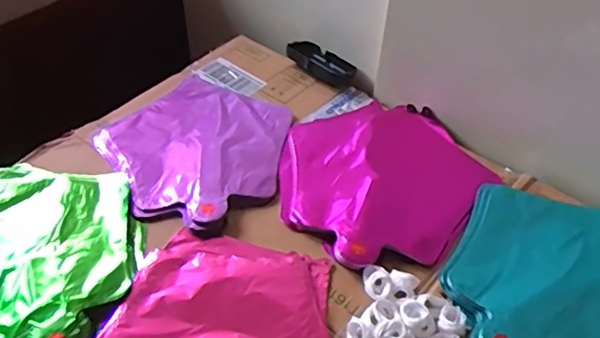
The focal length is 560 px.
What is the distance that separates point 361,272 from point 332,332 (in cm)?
7.6

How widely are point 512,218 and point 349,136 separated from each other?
214 mm

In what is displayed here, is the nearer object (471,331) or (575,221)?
(471,331)

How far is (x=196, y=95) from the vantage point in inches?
30.99

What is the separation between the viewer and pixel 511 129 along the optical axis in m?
0.708

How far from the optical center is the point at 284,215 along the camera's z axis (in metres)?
0.639

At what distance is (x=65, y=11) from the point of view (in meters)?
1.030

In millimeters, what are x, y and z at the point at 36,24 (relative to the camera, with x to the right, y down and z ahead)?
(-488, -268, 1006)

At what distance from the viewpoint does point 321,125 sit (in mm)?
751

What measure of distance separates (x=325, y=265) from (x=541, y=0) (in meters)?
0.365

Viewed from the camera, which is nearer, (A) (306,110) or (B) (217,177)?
(B) (217,177)

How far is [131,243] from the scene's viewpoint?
0.597m

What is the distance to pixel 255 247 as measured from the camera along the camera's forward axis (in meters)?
0.607

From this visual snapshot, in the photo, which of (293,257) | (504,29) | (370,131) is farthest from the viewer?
(370,131)

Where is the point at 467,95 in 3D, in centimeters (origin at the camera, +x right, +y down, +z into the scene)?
(20.8, -9.2, 72.6)

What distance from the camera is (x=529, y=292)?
57.0 cm

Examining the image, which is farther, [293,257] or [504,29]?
[504,29]

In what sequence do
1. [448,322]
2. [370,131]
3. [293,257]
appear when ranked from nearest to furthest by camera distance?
[448,322] → [293,257] → [370,131]

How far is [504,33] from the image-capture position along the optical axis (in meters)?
0.663

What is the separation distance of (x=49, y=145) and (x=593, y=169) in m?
0.669

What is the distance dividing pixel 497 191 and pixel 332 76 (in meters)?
0.285

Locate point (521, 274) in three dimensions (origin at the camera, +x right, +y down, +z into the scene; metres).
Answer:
(0.224, 0.107, 0.591)

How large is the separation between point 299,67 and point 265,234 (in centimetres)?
32.3
